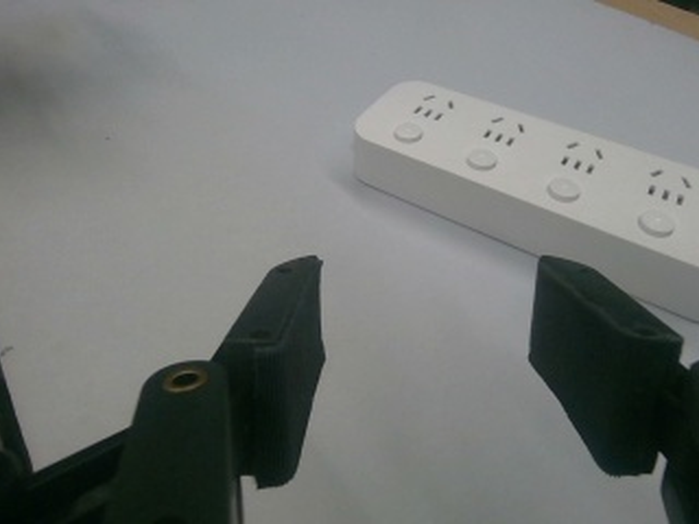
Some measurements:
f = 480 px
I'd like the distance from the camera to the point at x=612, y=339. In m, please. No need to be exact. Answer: About 0.07m
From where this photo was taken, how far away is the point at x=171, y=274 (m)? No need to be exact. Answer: About 0.23m
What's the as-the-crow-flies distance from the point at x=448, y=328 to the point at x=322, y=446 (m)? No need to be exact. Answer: About 0.07m
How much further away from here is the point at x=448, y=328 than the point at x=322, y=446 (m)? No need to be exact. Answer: About 0.03m
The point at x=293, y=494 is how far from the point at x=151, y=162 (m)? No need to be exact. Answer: About 0.21m
